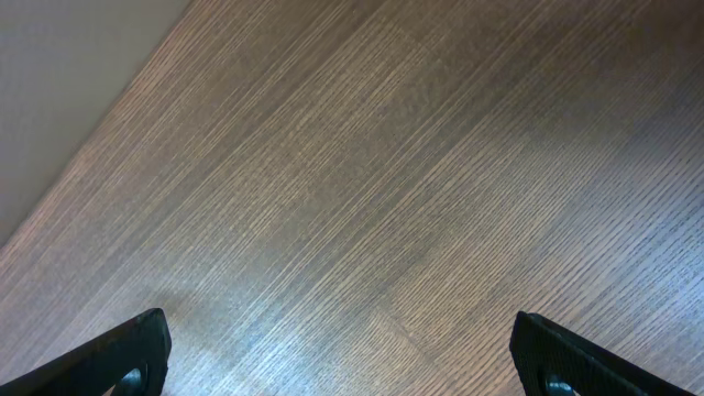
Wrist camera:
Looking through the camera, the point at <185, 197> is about 29.8 centimeters away.
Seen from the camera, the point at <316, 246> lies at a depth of 27.8 centimeters.
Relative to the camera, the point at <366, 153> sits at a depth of 27.7 centimeters.
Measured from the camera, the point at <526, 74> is 26.2 centimeters away.
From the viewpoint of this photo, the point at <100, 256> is 30.6 centimeters away.
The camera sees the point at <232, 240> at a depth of 28.9 centimeters.
